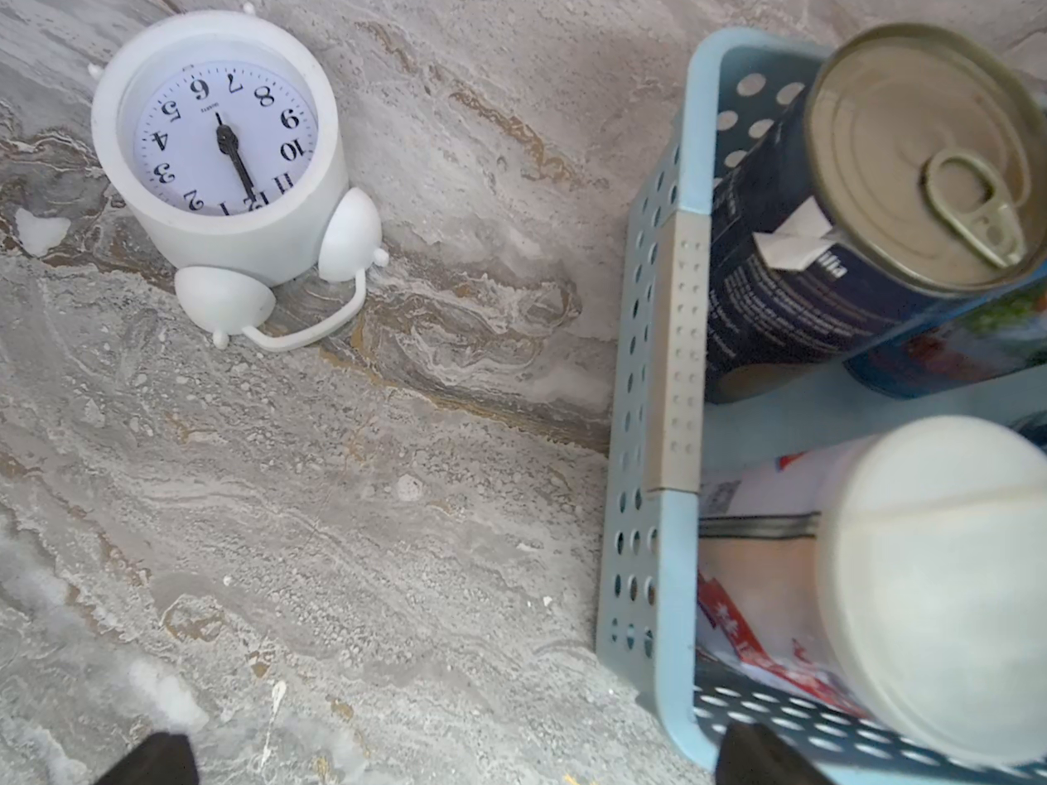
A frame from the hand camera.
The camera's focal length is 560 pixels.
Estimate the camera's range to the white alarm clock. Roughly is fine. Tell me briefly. About 21 centimeters.
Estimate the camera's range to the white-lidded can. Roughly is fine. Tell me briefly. About 11 centimeters.
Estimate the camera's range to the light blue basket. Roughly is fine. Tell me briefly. About 15 centimeters.
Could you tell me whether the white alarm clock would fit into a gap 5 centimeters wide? no
